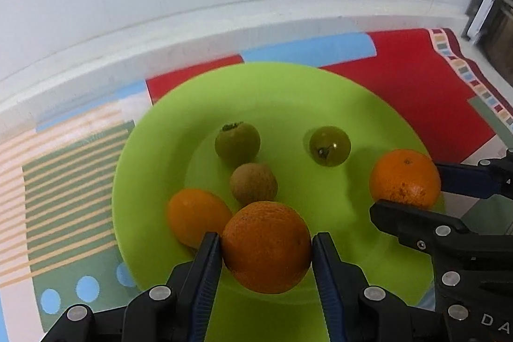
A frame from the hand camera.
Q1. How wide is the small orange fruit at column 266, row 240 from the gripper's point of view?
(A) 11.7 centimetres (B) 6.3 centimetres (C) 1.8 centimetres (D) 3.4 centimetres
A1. D

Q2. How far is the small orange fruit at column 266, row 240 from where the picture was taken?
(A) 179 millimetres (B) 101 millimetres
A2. B

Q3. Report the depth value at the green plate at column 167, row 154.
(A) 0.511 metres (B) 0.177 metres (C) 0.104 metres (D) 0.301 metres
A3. B

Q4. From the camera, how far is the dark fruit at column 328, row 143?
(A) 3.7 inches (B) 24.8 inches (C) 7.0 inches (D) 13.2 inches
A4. C

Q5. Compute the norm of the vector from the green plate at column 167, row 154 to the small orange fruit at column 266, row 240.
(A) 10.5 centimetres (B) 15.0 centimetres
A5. A

